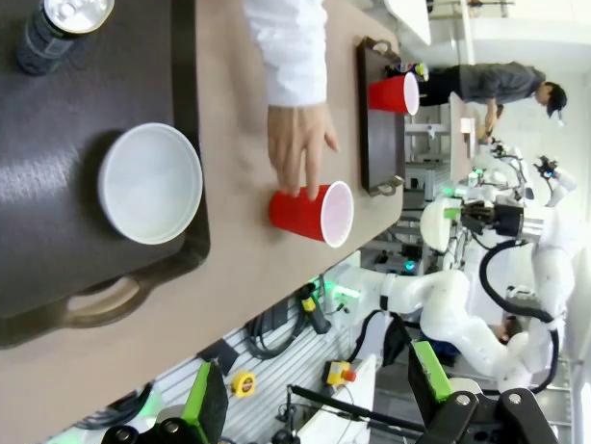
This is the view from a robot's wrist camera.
Q: what depth is pixel 131,98 at
A: Depth: 32.7 centimetres.
Q: Distance of pixel 276,132 relative to pixel 30,234?
A: ~31.8 centimetres
Q: Which is farther out, pixel 30,234 or pixel 311,160?
A: Pixel 311,160 lies farther out.
Q: Pixel 263,88 closer than pixel 4,231? Yes or no?
A: no
Q: Estimate the real-world distance between pixel 263,88 and pixel 311,160.
A: Somewhere around 18.3 centimetres.
Q: Of pixel 276,132 and pixel 68,373, which is a longer way from the camera?
A: The more distant is pixel 276,132.
